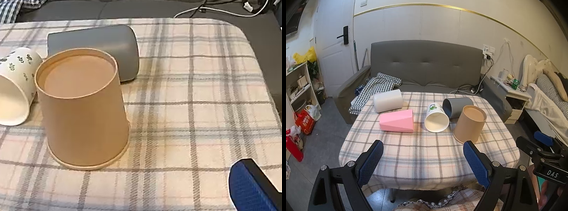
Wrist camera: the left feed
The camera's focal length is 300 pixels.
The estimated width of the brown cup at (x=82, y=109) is 7.3 centimetres.
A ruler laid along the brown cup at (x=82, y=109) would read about 11.7 centimetres.
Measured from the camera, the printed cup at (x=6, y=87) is 31.6 centimetres away.
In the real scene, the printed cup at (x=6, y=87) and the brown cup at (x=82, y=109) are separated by 11.6 centimetres, point to point.
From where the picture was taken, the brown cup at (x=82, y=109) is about 24.4 centimetres away.
